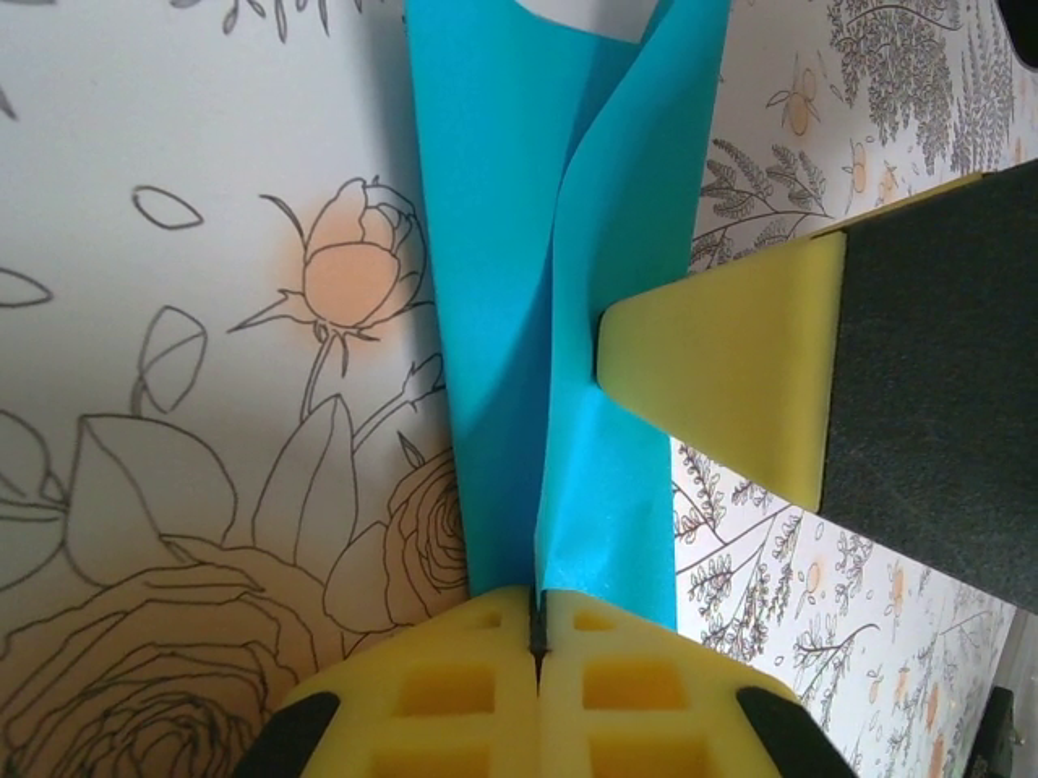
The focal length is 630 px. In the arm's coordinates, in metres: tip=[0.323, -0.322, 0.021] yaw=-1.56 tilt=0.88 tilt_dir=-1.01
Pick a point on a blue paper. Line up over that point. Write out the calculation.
Blue paper: pixel (563, 136)
Going straight down, the gripper lands at: (511, 611)
Gap right in the image ≈ 0.008 m
Gap up in the image ≈ 0.073 m
Image right, in the arm's axes = (cos(yaw), sin(yaw)) = (cos(-1.56), sin(-1.56)) = (0.011, -1.000)
Image up, in the arm's axes = (-sin(yaw), cos(yaw)) = (1.000, 0.011)
Move = gap right × image right + gap up × image up = 0.008 × (0.011, -1.000) + 0.073 × (1.000, 0.011) = (0.073, -0.007) m
New position = tip + move = (0.323, -0.322) + (0.073, -0.007) = (0.396, -0.329) m
Length of the move = √(0.073² + (-0.007)²) = 0.073 m
Lined up before moving (within 0.02 m)? 0.073 ≥ 0.02, so no
